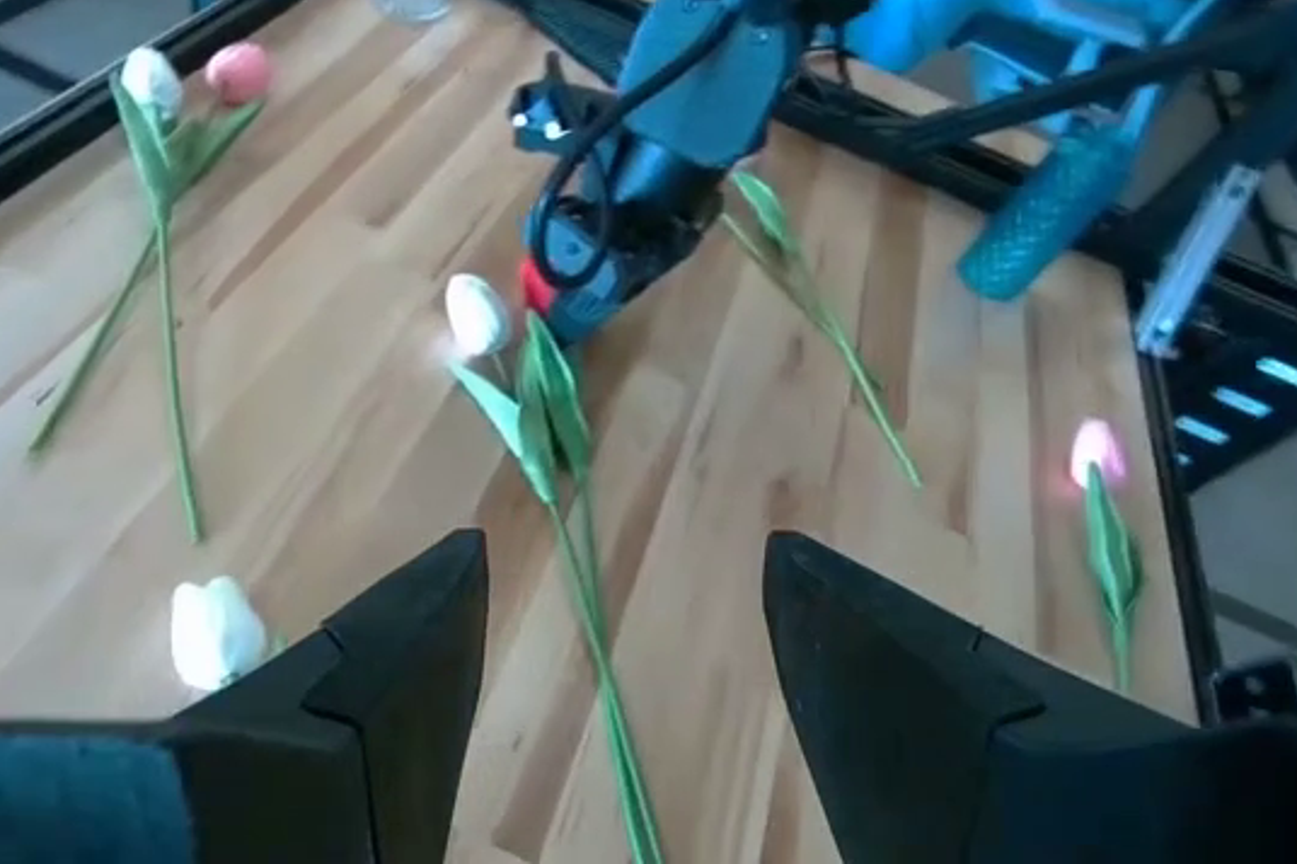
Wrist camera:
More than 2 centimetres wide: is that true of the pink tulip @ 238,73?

Yes.

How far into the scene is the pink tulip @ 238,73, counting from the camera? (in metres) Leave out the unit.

0.52

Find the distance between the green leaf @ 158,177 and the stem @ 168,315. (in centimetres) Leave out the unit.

9

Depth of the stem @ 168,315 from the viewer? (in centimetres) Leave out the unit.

42

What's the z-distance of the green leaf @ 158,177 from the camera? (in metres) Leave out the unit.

0.45

